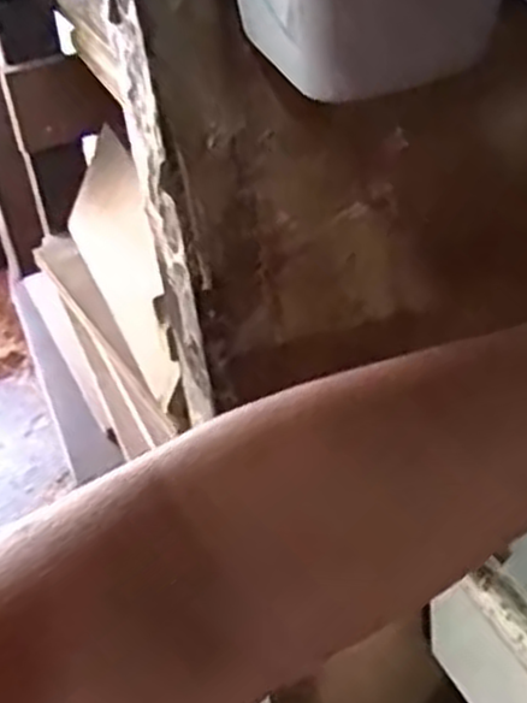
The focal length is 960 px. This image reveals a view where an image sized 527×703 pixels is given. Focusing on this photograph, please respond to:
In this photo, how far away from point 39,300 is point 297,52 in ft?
2.377

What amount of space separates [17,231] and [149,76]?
3.184ft

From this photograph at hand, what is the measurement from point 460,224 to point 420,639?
0.315 m

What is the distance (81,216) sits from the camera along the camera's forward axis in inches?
38.55

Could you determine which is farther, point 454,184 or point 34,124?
point 34,124

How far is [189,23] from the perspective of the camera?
15.25 inches

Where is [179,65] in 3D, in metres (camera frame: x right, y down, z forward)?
(-0.035, -0.119, 0.401)

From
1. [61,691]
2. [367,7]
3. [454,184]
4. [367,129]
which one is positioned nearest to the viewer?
[61,691]

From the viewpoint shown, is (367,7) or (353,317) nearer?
(367,7)

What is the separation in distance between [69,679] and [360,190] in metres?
0.272

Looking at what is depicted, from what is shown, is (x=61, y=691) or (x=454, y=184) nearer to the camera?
(x=61, y=691)

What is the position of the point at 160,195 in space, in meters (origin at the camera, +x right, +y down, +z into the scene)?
(-0.049, -0.074, 0.461)

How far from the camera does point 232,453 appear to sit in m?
0.320

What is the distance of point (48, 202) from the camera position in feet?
3.453

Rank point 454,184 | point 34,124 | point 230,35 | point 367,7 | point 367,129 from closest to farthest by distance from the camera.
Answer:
point 367,7
point 230,35
point 367,129
point 454,184
point 34,124

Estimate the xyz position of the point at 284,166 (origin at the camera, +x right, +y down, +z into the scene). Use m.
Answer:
(0.010, -0.085, 0.437)

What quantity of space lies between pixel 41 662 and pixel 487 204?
343mm

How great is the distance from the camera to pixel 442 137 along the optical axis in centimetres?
47.0

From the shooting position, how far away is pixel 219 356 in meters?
0.499

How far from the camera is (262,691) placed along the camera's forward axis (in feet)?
1.052

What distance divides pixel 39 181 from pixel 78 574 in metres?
0.789

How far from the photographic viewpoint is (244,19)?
0.384m

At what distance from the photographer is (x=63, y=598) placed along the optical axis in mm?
277
